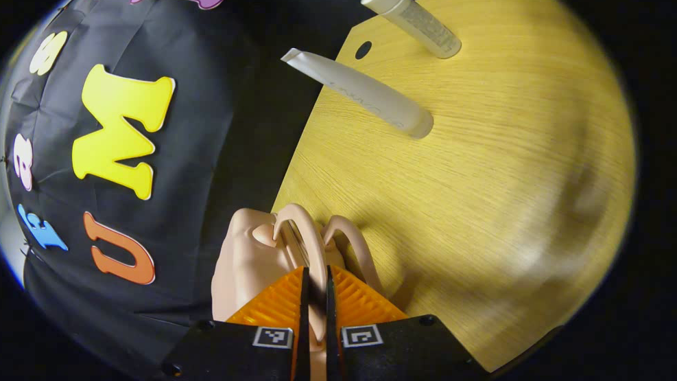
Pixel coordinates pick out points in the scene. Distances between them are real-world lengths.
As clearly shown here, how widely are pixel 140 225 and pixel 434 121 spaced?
28.89 inches

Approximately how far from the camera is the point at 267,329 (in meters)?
0.07

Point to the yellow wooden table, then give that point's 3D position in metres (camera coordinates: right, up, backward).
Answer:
[499, 165], at (0.160, 0.023, -0.172)

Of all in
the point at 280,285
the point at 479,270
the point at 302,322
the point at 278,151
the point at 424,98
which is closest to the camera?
the point at 302,322

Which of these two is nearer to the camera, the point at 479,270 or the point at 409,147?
the point at 479,270

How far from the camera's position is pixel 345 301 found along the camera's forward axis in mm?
99

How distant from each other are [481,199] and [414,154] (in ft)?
0.37

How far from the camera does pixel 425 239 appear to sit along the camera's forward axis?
21.9 cm

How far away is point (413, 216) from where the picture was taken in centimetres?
24.1

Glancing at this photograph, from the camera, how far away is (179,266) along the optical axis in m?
0.51

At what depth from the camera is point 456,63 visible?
21.5 centimetres

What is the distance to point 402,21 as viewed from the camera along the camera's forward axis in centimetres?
16.0

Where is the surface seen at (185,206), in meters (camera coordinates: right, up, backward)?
(-0.389, -0.056, -0.457)

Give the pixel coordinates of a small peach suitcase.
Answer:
[245, 255]

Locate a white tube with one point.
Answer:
[361, 93]

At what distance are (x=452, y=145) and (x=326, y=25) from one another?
1.564 feet

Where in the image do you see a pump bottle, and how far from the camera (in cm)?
(409,25), 16.4 cm

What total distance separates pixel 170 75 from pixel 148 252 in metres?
0.57

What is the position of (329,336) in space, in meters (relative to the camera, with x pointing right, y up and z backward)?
(-0.002, -0.068, -0.071)

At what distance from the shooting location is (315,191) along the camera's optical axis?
1.426 ft

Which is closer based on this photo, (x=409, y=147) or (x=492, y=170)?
(x=492, y=170)
